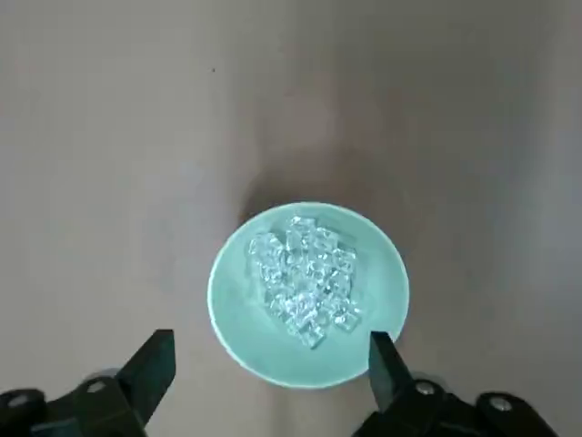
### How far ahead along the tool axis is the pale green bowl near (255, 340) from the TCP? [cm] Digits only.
10.3

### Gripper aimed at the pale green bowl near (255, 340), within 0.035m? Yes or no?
no

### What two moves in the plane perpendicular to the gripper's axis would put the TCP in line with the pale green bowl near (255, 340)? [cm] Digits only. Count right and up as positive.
-2.1, -5.1

